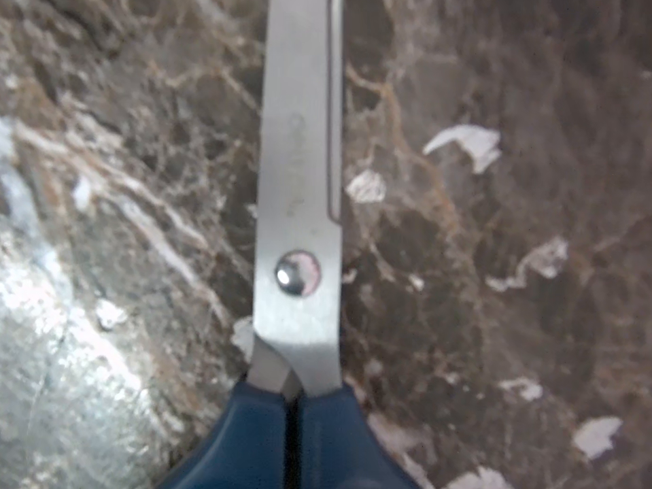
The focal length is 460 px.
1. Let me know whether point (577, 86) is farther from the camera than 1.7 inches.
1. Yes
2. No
1.
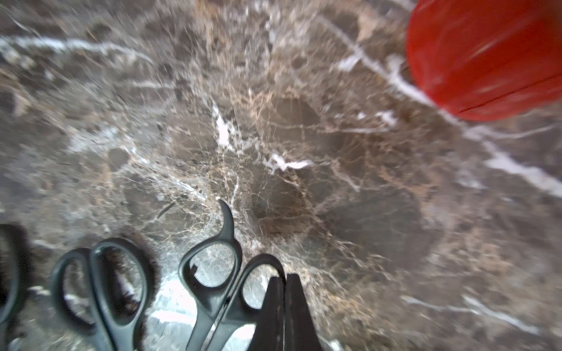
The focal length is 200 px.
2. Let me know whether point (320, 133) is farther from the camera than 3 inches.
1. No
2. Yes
2.
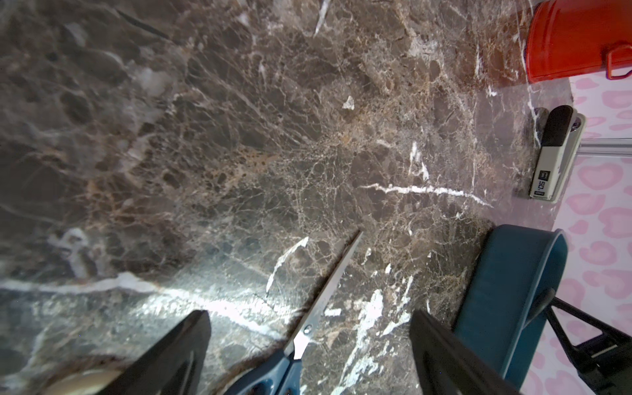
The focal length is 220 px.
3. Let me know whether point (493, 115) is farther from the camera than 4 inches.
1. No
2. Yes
2.
